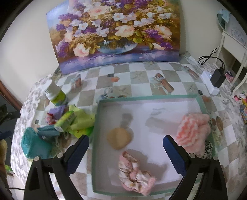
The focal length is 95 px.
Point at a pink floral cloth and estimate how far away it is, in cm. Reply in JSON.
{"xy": [136, 172], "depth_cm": 15.3}
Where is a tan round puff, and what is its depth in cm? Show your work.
Pixel: (119, 138)
Edges: (111, 129), (126, 145)
Size in pixels = sqrt((126 - 111)**2 + (145 - 129)**2) = 22 px
Real size ~ 5.1 cm
Distance from the camera = focal length * real size / size in pixels = 95 * 5.1 / 22 = 22.0 cm
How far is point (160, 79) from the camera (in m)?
0.307
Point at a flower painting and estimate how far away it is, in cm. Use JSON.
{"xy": [114, 34], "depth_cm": 29.3}
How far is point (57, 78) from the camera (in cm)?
40.7
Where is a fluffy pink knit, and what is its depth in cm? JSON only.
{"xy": [194, 130], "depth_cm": 15.2}
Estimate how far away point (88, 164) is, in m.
0.194
